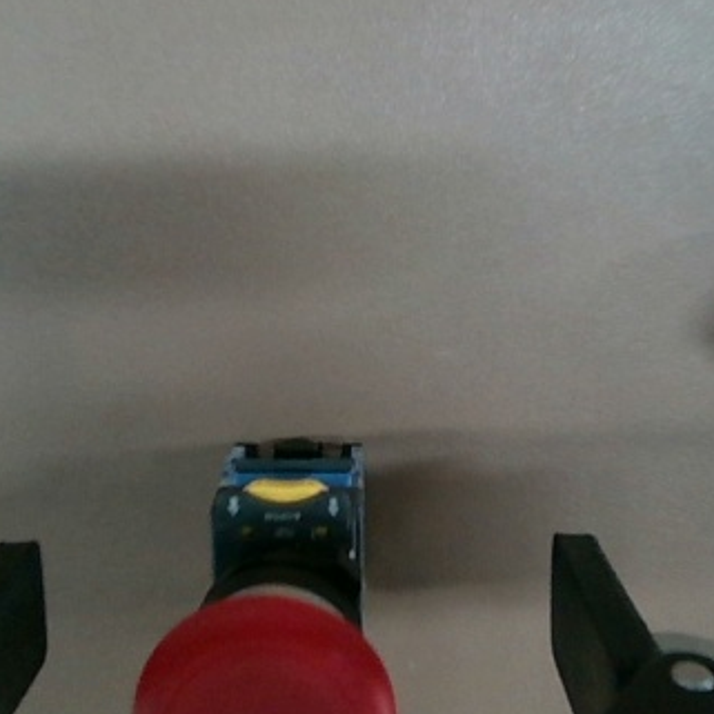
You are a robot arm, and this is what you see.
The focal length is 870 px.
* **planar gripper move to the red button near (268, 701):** Left by 0.2 cm, down by 0.3 cm
